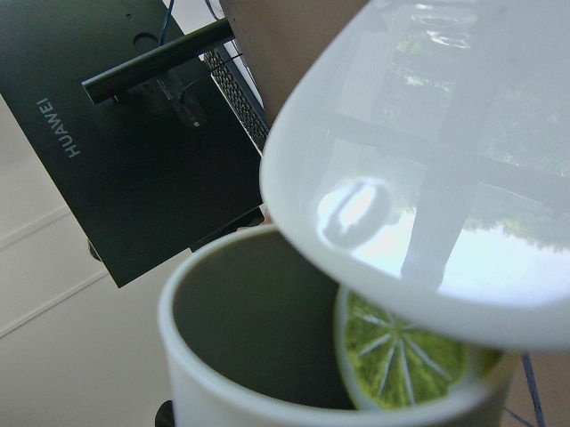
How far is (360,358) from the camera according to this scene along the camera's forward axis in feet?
0.42

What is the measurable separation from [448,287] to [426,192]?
63mm

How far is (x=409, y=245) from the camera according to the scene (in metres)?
0.13

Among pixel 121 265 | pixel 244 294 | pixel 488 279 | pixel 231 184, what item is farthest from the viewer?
pixel 231 184

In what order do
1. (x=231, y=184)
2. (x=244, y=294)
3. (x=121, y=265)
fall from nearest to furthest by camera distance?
(x=244, y=294)
(x=121, y=265)
(x=231, y=184)

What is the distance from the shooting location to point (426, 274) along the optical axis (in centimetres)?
11.6

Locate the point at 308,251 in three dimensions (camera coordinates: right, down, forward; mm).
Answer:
(8, 13, 139)

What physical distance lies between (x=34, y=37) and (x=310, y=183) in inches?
28.55

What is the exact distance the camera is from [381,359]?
0.12m

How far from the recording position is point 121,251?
0.67 m

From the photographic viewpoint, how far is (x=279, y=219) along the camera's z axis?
140mm

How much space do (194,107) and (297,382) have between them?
66.8cm

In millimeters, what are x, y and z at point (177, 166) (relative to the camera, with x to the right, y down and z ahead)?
(-188, -79, 715)

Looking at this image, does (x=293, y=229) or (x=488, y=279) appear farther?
(x=293, y=229)

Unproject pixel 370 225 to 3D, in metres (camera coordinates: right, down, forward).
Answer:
(0.029, 0.005, 0.145)

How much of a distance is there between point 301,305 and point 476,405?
62 mm

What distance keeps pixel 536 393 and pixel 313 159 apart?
17.39 inches

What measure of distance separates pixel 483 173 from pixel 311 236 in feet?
0.25

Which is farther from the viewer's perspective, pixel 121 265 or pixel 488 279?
pixel 121 265

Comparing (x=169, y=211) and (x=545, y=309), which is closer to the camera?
(x=545, y=309)

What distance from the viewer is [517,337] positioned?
116mm

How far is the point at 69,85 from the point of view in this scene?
0.69 m

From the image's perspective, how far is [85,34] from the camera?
716 millimetres
